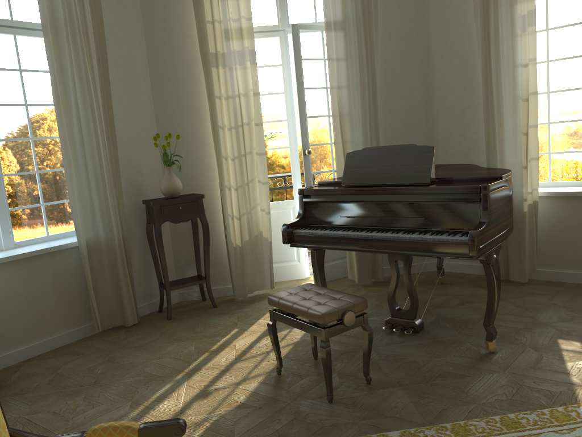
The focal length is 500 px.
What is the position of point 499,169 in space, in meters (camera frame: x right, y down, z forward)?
(1.55, -0.36, 3.75)

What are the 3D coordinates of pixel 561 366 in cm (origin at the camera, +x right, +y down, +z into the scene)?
(169, 92, 314)

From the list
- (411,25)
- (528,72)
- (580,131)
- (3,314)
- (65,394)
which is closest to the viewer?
(65,394)

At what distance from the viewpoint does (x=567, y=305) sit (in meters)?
4.13

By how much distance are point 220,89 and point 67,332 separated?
2602mm

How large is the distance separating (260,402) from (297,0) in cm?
409

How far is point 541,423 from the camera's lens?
2548 mm

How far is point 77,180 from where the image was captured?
4.28 metres

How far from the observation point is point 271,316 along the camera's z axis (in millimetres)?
3311

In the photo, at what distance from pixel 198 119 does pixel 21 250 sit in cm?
201

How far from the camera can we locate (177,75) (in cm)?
497

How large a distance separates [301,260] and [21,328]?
2.83m

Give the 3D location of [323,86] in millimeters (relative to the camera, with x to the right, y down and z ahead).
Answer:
(337, -1381, 5289)

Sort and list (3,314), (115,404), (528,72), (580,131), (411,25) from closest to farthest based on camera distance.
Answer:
(115,404) < (3,314) < (528,72) < (580,131) < (411,25)

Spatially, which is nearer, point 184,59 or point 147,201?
point 147,201

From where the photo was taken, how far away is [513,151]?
4604 mm

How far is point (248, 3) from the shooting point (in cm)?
478

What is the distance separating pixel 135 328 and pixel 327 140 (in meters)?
2.69

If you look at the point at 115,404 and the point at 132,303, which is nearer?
the point at 115,404

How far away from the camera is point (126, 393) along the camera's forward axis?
10.9 ft

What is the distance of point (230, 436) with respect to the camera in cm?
271

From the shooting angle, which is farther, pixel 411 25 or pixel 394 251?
pixel 411 25

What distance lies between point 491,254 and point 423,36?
284 cm
